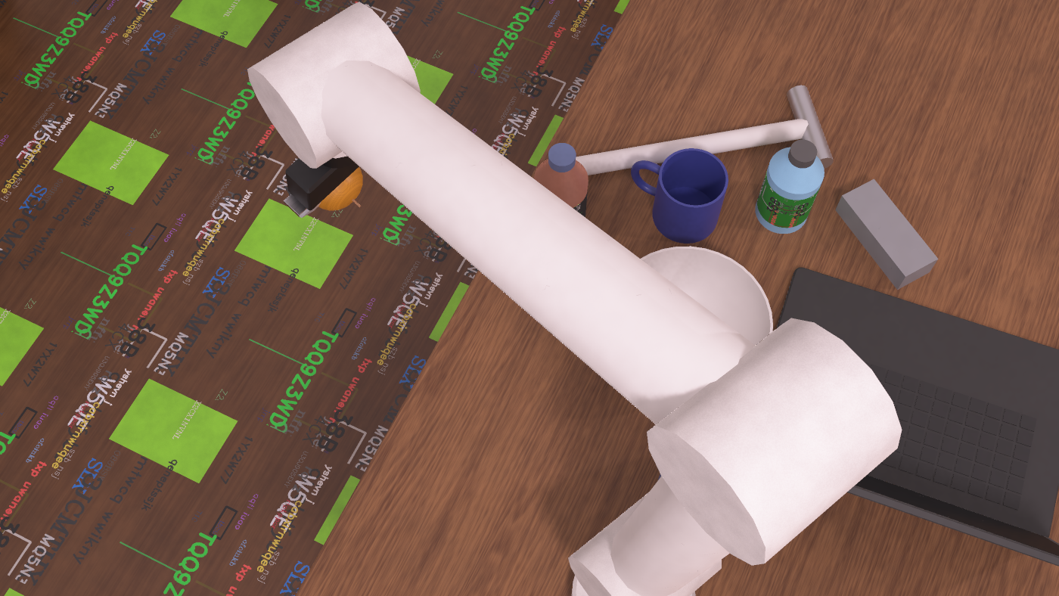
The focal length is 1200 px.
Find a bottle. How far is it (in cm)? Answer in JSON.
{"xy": [790, 187], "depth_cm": 136.9}
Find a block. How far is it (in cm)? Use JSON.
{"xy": [886, 234], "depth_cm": 141.6}
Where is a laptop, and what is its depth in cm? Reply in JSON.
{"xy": [951, 413], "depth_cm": 134.1}
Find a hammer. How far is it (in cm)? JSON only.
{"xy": [725, 140], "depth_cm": 148.5}
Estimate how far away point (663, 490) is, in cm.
81.8
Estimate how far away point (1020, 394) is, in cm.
135.2
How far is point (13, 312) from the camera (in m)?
2.078
